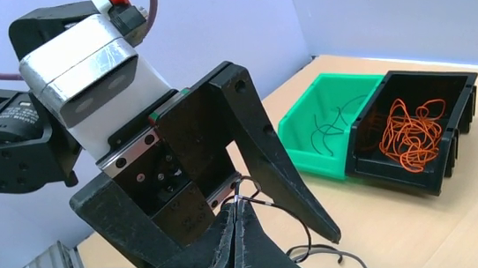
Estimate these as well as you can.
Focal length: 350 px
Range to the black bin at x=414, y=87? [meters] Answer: Estimated at 0.506 meters.
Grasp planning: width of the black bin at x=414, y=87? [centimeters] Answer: It measures about 12.0 centimeters.
